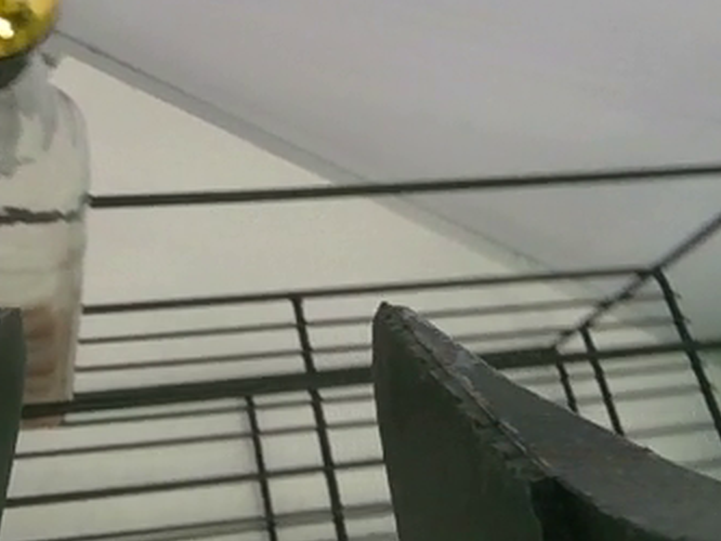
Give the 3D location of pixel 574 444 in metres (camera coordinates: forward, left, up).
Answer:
(0.094, -0.020, -0.016)

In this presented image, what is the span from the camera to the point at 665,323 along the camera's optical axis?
28.43 inches

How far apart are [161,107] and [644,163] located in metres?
0.333

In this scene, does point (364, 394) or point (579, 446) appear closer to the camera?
point (579, 446)

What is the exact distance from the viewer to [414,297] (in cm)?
67.0

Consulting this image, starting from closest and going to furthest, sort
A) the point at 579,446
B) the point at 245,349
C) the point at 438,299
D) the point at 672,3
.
the point at 579,446 → the point at 672,3 → the point at 245,349 → the point at 438,299

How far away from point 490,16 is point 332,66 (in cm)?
11.9

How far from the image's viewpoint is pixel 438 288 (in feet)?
2.228

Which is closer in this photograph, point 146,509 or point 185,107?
point 146,509

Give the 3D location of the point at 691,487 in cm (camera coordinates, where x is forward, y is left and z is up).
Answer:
(8.5, -2.7, -1.8)

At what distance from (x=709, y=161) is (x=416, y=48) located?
18.4 centimetres

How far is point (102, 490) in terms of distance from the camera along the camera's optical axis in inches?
21.48

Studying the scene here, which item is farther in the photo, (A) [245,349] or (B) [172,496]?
(A) [245,349]

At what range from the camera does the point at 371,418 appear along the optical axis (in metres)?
0.617

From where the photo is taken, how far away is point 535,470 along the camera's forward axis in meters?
0.086

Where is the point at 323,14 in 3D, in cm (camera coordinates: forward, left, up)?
(58.9, 2.5, 16.2)

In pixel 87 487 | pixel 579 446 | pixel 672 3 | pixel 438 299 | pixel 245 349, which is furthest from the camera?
pixel 438 299

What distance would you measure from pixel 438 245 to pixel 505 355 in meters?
0.092

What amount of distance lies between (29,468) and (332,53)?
1.059 feet

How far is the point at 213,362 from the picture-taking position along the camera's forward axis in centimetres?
60.3

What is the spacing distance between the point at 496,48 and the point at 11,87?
39.8 centimetres

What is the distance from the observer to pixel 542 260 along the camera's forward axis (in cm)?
71.6

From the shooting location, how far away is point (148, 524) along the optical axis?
546mm
